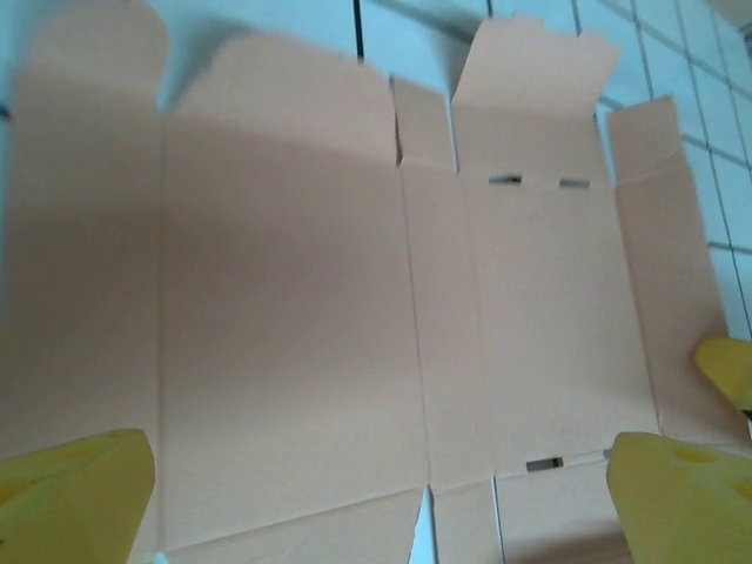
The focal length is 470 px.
[INFO] TCP lateral offset to the paper box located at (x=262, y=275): Left: 0.04 meters.
[INFO] the paper box depth estimate: 0.17 meters.
